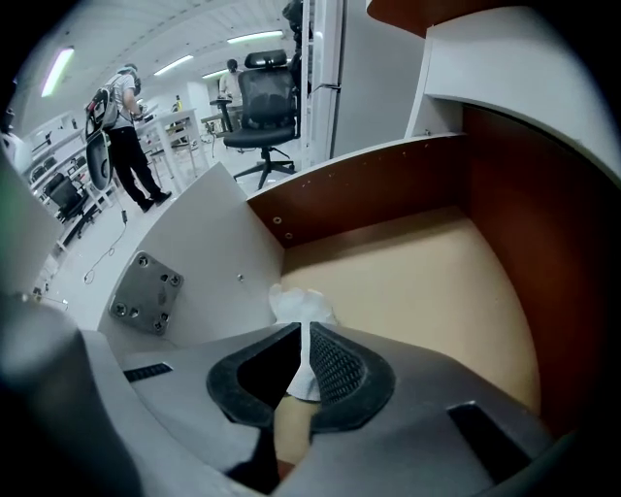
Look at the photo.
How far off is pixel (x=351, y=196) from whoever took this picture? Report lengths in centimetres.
About 16.1 cm from the camera.

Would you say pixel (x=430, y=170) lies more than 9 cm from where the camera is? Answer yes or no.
Yes

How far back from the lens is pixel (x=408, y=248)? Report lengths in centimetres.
15.1 cm.

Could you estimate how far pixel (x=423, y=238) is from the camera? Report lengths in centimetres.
The depth is 15.0 cm.

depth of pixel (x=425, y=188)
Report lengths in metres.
Roughly 0.144 m.

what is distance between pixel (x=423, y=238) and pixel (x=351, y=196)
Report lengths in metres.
Roughly 0.100 m in a straight line.

